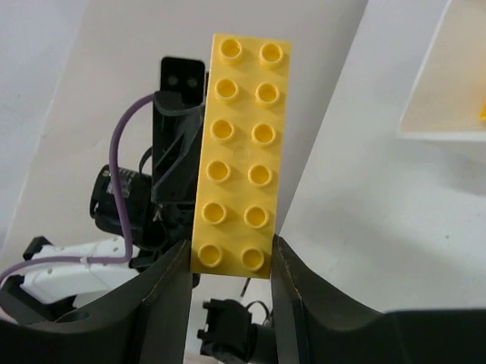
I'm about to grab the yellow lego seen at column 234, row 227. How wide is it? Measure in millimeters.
29
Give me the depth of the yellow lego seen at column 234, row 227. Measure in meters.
0.129
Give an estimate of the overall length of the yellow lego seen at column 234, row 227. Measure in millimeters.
87
